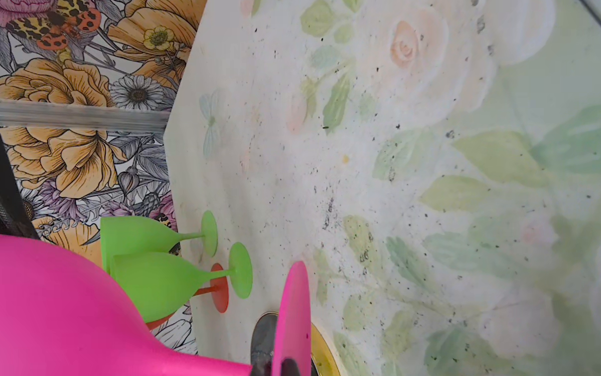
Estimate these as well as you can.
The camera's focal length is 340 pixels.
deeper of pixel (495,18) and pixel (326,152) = pixel (326,152)
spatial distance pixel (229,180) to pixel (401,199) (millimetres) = 309
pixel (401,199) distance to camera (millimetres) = 257
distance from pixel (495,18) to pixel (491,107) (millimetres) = 47
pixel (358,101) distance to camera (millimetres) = 287
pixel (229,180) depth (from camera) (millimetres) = 505
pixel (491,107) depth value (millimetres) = 204
